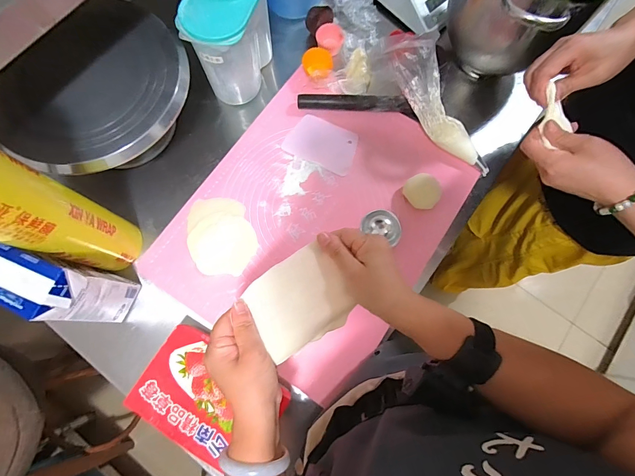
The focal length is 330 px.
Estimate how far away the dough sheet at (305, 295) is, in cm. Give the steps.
Edge pixels: (257, 328), (340, 276)
Real span ~ 10.3 cm
Apparent span = sqrt((340 - 257)**2 + (328 - 276)**2) = 98 px
Distance = focal length * real span / apparent span = 330 * 10.3 / 98 = 34.7 cm
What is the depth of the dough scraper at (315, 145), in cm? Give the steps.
Edge pixels: (287, 134), (352, 163)
Real span ~ 13.0 cm
Apparent span = sqrt((352 - 287)**2 + (163 - 134)**2) = 71 px
Distance = focal length * real span / apparent span = 330 * 13.0 / 71 = 60.4 cm
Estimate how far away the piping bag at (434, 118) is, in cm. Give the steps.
Edge pixels: (425, 34), (482, 176)
Real span ~ 26.6 cm
Apparent span = sqrt((482 - 425)**2 + (176 - 34)**2) = 153 px
Distance = focal length * real span / apparent span = 330 * 26.6 / 153 = 57.4 cm
